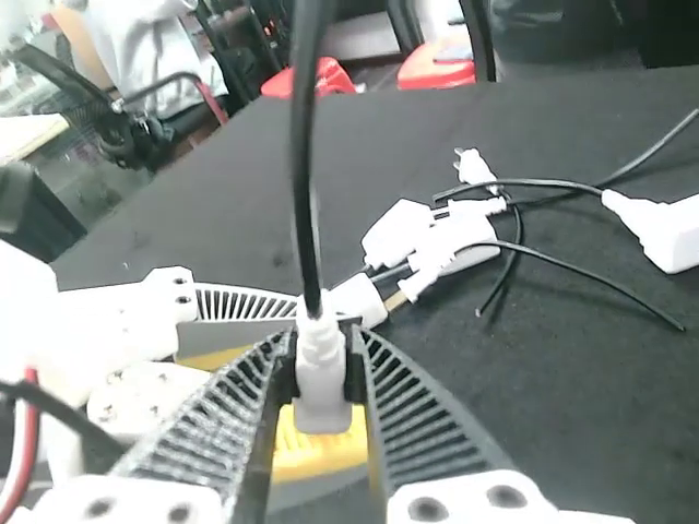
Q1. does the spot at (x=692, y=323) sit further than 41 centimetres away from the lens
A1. No.

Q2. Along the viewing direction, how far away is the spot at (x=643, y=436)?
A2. About 21.9 centimetres.

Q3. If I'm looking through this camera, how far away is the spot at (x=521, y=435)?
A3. About 24.1 centimetres.

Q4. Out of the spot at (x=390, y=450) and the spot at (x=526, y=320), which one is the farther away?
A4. The spot at (x=526, y=320).

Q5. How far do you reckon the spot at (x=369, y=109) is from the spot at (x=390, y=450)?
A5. About 51.1 centimetres.

